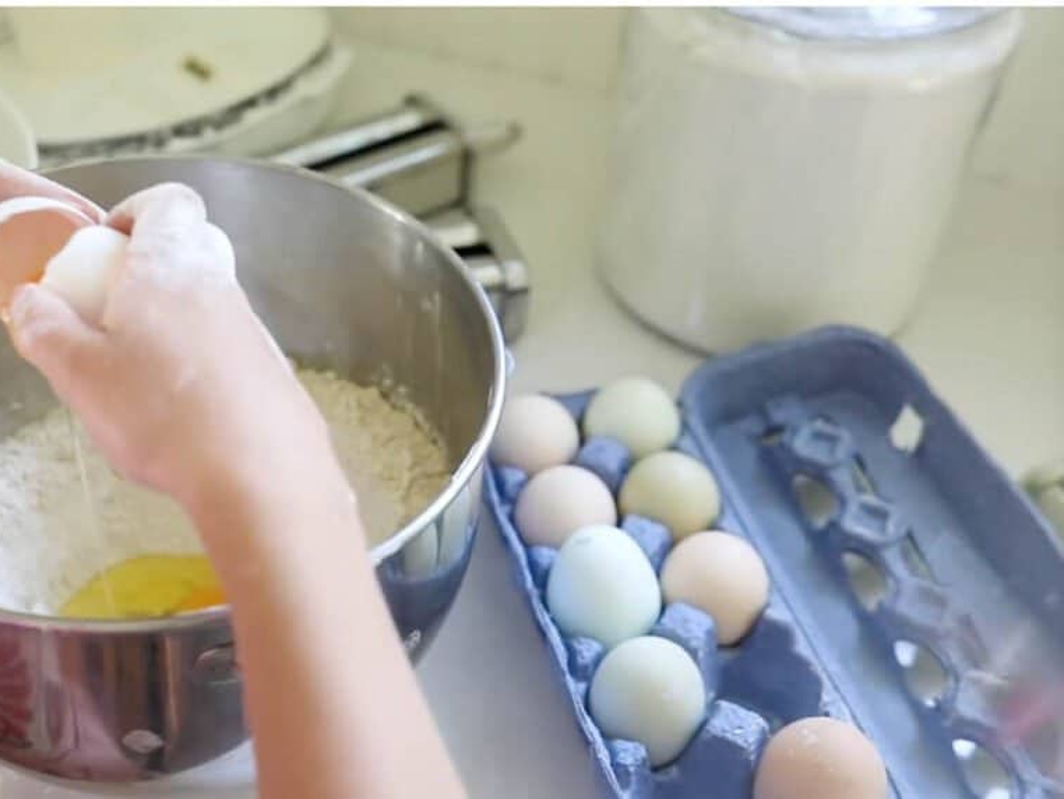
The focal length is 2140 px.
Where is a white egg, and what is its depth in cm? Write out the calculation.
Position in the image: (649, 696)
Edge pixels: (617, 648), (684, 748)
Span in pixels = sqrt((684 - 617)^2 + (748 - 648)^2) = 120 px
Actual span ≈ 4.0 cm
Distance from the camera = focal length * actual span / span in pixels = 2140 * 4.0 / 120 = 71.3 cm
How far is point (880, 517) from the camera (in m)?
0.794
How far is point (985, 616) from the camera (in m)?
0.774
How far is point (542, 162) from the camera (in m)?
1.021
